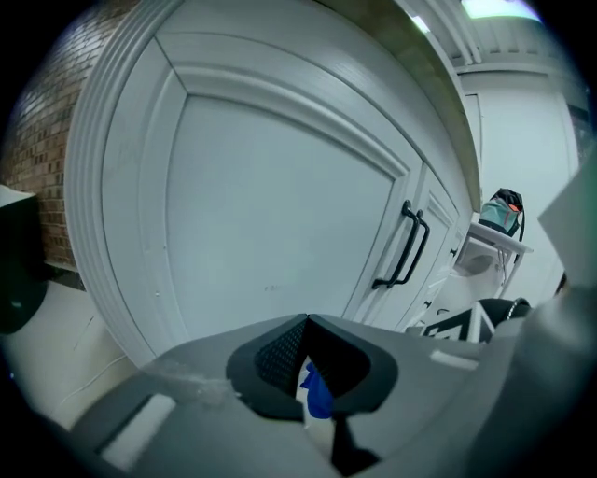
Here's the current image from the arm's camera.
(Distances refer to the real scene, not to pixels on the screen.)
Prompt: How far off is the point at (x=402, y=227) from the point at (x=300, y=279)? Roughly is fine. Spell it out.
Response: One hundred forty-two millimetres.

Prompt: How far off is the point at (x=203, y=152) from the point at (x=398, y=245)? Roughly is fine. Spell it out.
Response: Two hundred eighteen millimetres.

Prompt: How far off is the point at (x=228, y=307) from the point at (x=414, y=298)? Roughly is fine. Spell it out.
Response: Four hundred thirty-three millimetres.

